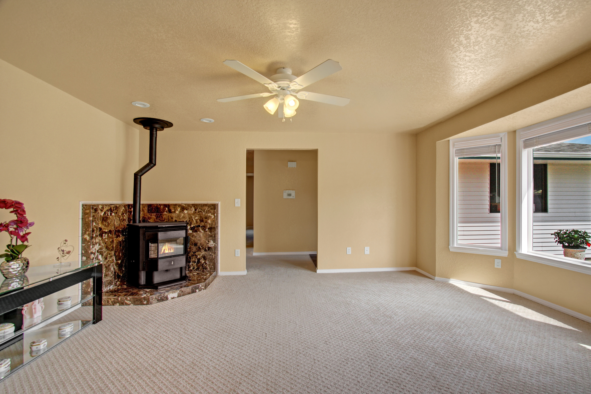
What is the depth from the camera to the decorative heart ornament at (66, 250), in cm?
287.1
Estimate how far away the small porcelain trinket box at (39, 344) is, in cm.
215.2
